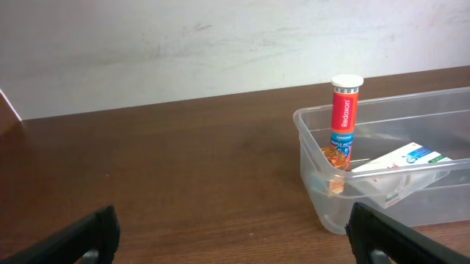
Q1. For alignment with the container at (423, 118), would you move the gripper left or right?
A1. right

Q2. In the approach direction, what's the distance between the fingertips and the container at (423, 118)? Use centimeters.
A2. 23.4

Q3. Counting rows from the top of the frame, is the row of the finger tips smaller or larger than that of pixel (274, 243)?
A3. smaller

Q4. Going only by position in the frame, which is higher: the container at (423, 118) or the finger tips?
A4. the container at (423, 118)

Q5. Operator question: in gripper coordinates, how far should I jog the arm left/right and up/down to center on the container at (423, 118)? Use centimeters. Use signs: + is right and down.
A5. (26.2, 5.5)

